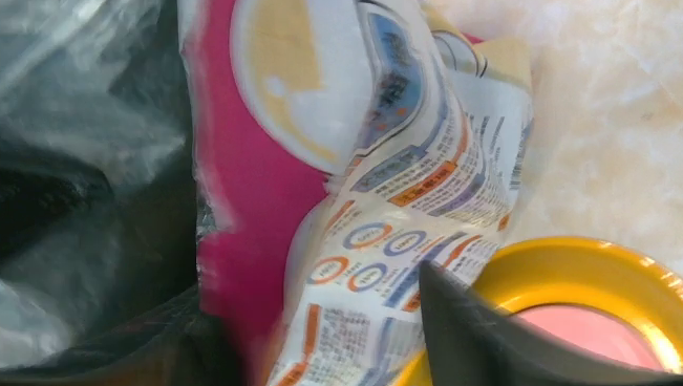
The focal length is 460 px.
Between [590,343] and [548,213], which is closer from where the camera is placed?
[590,343]

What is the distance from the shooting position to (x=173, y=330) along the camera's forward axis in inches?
3.38

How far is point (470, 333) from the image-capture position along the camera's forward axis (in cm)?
8.6

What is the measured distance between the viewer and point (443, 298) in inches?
4.24

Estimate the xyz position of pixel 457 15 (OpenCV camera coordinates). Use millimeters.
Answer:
(98, -149, 381)

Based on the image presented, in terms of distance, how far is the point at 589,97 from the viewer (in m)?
0.343

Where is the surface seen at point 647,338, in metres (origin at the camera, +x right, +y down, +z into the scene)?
(0.202, 0.096, 0.292)

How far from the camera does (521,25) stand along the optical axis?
36.1 centimetres

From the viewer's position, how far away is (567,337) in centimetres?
32.8

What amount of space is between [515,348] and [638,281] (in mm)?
300

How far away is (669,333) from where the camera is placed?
29.0 cm

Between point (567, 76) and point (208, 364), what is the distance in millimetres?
348

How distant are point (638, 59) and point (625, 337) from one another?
0.200 m

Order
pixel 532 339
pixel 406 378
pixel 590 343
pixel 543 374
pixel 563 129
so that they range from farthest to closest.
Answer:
pixel 406 378 → pixel 563 129 → pixel 590 343 → pixel 532 339 → pixel 543 374

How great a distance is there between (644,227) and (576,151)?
7.3 cm

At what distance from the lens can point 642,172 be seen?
0.330 metres

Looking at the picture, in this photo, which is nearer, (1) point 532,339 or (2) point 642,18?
(1) point 532,339

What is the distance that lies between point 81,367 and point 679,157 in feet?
1.256

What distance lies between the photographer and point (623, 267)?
324 millimetres

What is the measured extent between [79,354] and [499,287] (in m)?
0.316

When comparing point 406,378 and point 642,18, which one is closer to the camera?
point 642,18

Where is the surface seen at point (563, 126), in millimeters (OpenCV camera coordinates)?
(173, -52, 350)

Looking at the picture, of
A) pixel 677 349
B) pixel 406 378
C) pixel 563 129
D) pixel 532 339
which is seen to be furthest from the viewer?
pixel 406 378
